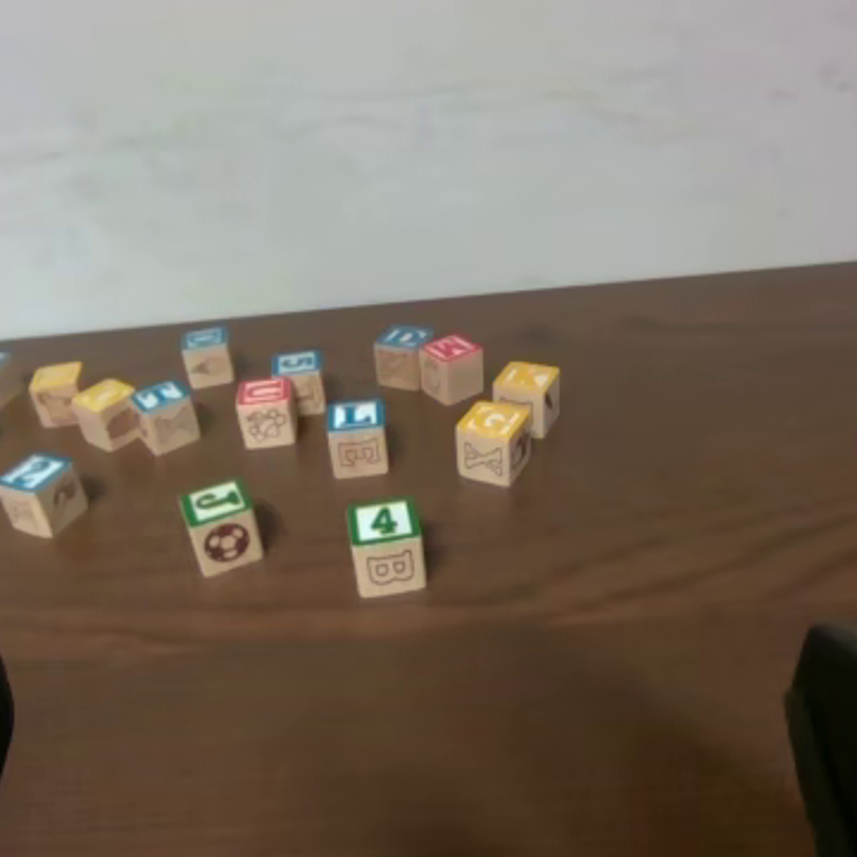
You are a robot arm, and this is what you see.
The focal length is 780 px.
Distance from the fingertips to the green block @ (382, 522): 0.239 metres.
The cube @ (44, 498) lies roughly 0.343 metres from the fingertips.
